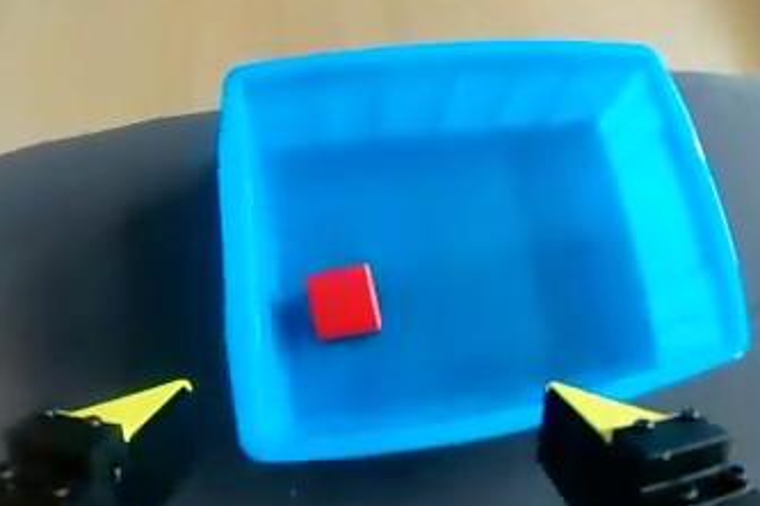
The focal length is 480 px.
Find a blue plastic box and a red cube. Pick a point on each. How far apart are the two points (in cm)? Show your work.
Blue plastic box: pixel (519, 188), depth ≈ 26.4 cm
Red cube: pixel (341, 295), depth ≈ 21.0 cm
Gap in the image plane ≈ 11.0 cm
Depth gap = 26.4 - 21.0 = 5.4 cm
Straight-line distance = sqrt(gap in the image plane^2 + depth gap^2) = sqrt(11.0^2 + 5.4^2) = 12.3 cm
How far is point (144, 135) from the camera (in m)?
0.280
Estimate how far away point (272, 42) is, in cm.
119.3
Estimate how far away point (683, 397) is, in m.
0.224
